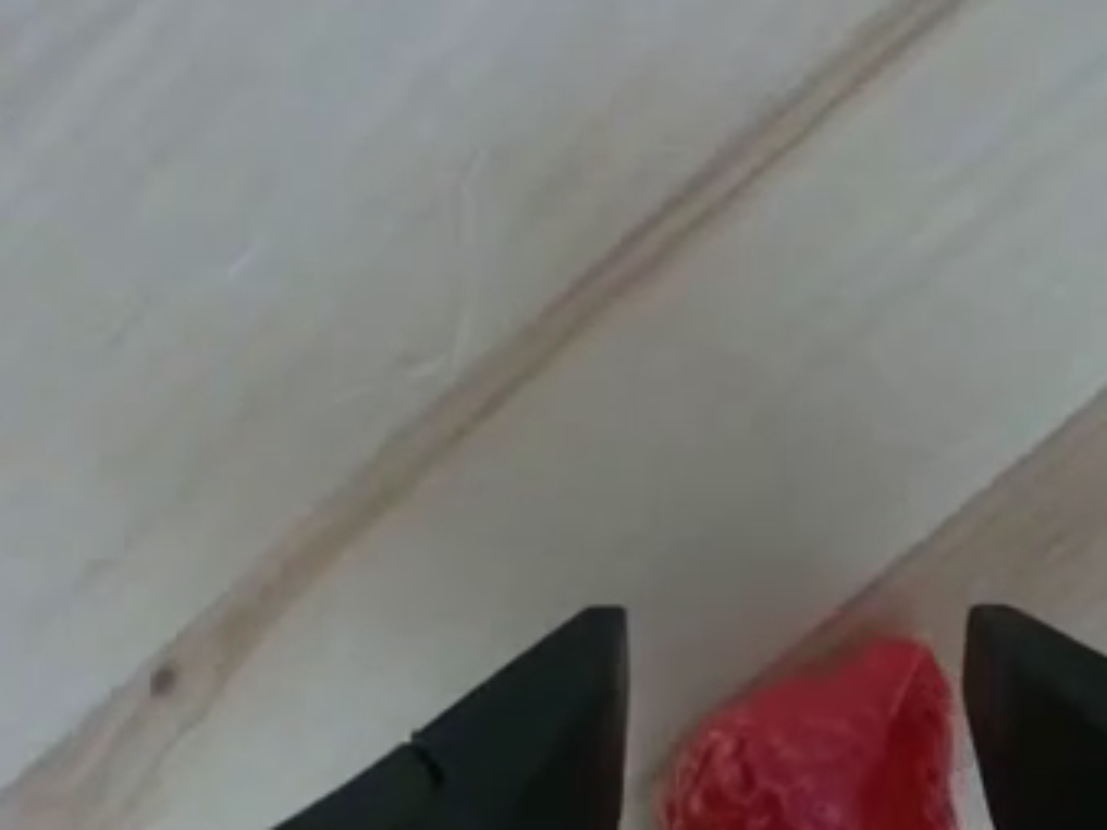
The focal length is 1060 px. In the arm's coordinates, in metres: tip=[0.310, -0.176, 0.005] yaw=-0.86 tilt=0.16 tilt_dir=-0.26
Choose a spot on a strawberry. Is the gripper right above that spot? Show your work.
Strawberry: pixel (821, 802)
Spot straight below the gripper: (786, 624)
Error right in the picture ≈ 0.000 m
Error up in the picture ≈ -0.011 m
Picture right, in the arm's axes = (cos(yaw), sin(yaw)) = (cos(-0.86), sin(-0.86)) = (0.652, -0.758)
Picture up, in the arm's axes = (-sin(yaw), cos(yaw)) = (0.758, 0.652)
Move = error right * picture right + error up * picture up = 0.000 * (0.652, -0.758) + (-0.011) * (0.758, 0.652) = (-0.008, -0.007) m
Target = tip + move = (0.310, -0.176) + (-0.008, -0.007) = (0.302, -0.183) m
Distance to move = sqrt((-0.008)^2 + (-0.007)^2) = 0.011 m
Lined up (within 0.02 m)? 0.011 < 0.02, so yes
